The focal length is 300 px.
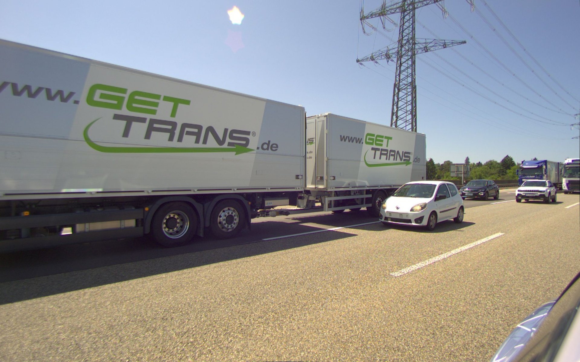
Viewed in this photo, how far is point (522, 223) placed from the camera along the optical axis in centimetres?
1017

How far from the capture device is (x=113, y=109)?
19.6 feet

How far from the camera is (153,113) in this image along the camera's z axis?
6285 mm

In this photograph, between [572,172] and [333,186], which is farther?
[572,172]

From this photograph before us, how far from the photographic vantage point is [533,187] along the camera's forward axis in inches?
776

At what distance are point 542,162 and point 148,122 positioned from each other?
148 ft

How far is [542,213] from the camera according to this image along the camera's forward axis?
12995mm

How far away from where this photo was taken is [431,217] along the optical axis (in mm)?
8877

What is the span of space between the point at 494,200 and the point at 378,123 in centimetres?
1433

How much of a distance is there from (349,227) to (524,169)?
40524mm

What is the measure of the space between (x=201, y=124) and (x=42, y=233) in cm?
409

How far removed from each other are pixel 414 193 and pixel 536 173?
37629 millimetres

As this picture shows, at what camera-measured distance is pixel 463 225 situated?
31.9ft

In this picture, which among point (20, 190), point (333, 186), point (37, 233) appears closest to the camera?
point (20, 190)

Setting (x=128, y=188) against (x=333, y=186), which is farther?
(x=333, y=186)

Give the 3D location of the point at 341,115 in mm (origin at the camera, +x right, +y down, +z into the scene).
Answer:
(1886, -2059, 10288)

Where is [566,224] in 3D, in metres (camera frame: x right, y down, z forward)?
(9.33, 1.49, 9.97)

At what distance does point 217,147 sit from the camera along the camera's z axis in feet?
24.1

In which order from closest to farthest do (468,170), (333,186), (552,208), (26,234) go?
(26,234) → (333,186) → (552,208) → (468,170)

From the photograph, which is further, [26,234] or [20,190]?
[26,234]

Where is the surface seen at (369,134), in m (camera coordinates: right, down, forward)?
(3.19, -1.61, 11.50)

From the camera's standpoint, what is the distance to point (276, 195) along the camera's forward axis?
30.1 feet

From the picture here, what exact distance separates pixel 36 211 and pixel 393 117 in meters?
81.0
